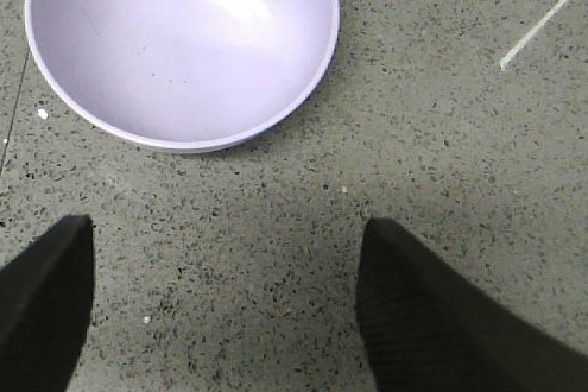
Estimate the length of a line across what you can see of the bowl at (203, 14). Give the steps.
Physical size ≈ 13.0 cm
Edges: (25, 14), (337, 14)
Size in the image = 337 - 25 = 312 px
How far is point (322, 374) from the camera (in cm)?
25.4
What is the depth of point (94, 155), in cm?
28.1
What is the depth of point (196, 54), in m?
0.294
